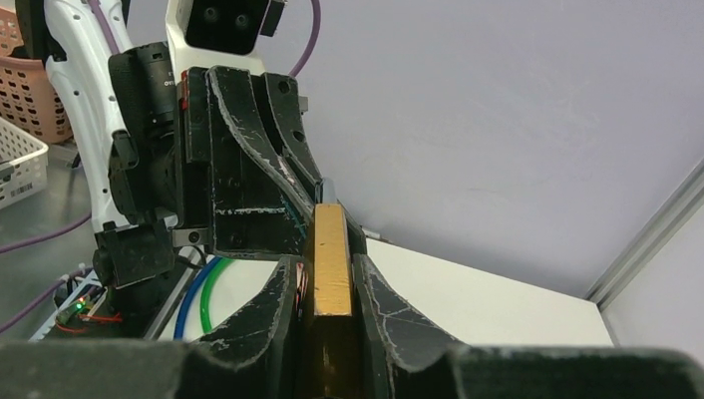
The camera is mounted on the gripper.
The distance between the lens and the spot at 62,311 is 51.8 cm.
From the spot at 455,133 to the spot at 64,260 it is 62.1 cm.
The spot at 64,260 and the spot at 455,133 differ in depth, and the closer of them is the spot at 64,260.
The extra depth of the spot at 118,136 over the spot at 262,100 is 11.3 cm.
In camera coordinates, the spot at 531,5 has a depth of 59.5 cm.
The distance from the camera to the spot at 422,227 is 82.6 cm.
